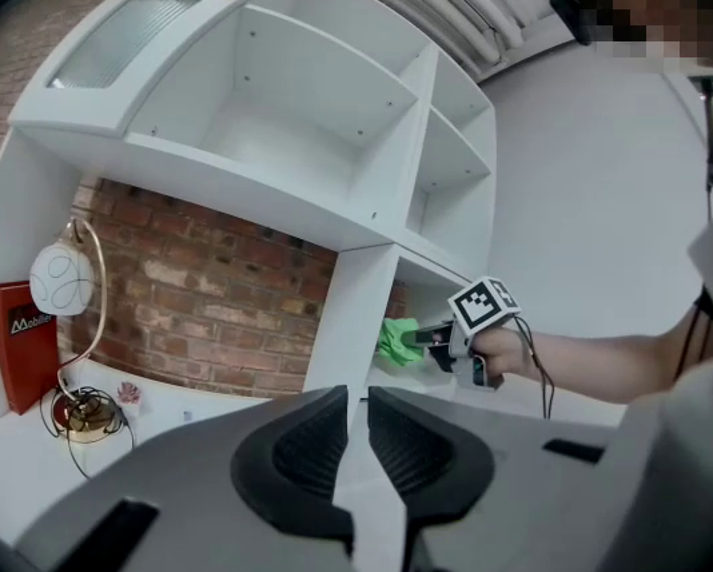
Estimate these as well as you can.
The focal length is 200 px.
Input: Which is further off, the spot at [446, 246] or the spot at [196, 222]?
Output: The spot at [446, 246]
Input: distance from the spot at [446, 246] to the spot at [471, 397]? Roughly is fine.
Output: 60 centimeters
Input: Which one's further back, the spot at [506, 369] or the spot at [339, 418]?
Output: The spot at [506, 369]
